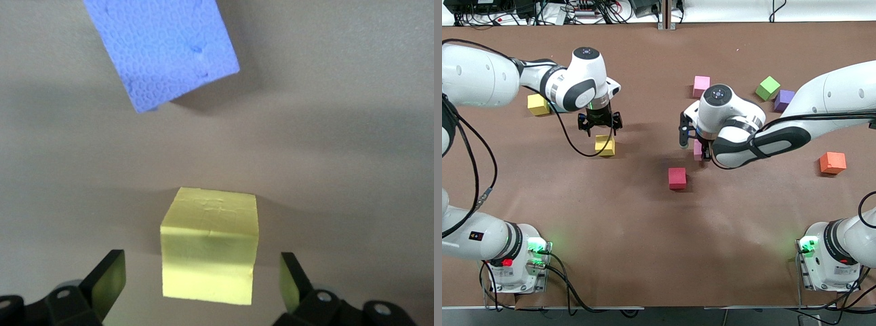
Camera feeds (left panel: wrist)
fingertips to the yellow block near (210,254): 8 mm
